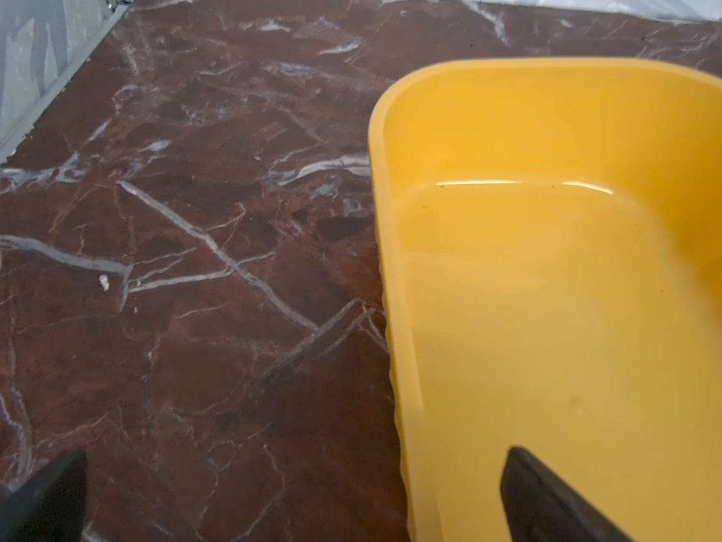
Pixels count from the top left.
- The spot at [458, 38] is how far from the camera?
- 31.9 cm
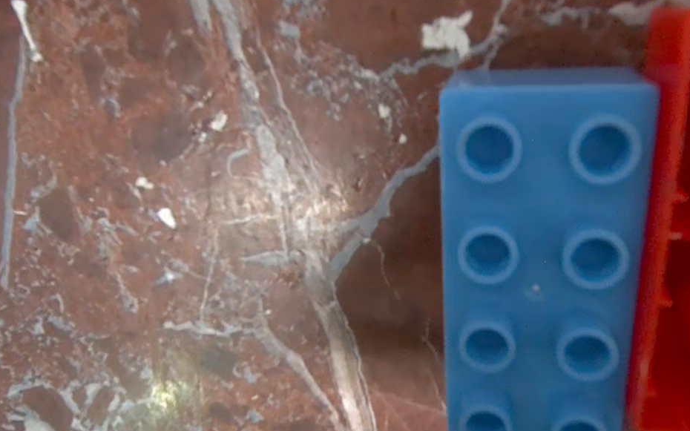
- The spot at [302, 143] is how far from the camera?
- 10.6 cm
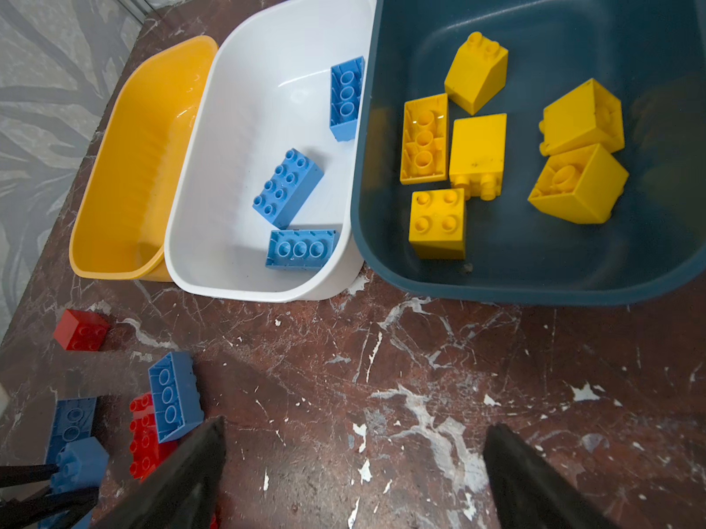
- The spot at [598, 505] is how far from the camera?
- 15.5 cm
